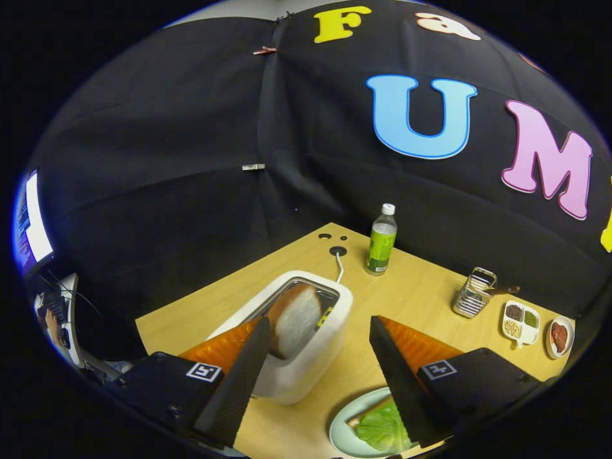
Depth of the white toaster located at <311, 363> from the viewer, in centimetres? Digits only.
18.1

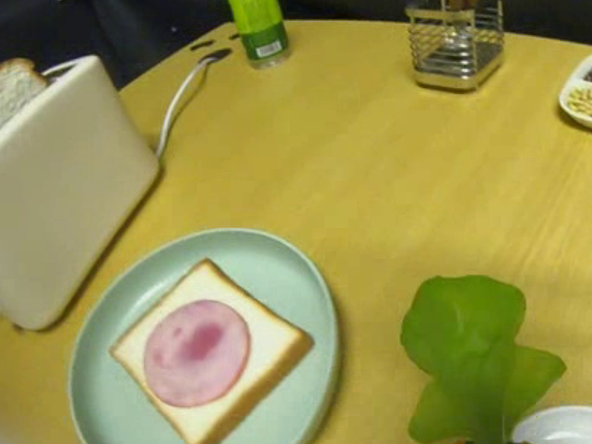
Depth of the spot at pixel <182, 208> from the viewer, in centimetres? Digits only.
46.0

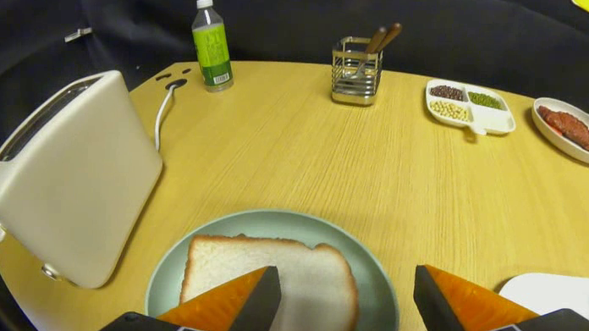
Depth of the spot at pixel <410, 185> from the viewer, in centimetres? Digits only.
29.6

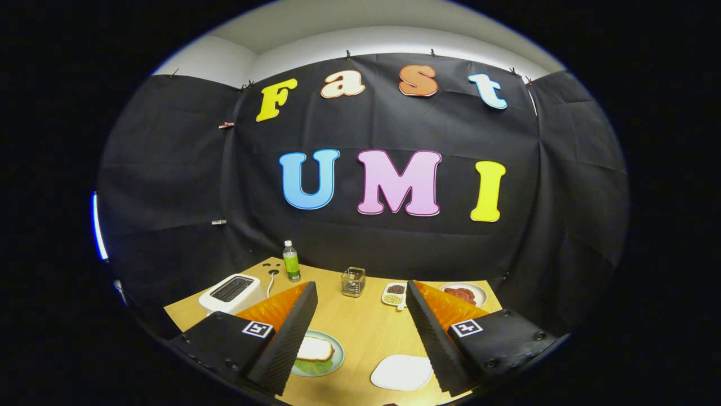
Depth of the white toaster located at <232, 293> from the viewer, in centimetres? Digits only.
34.9

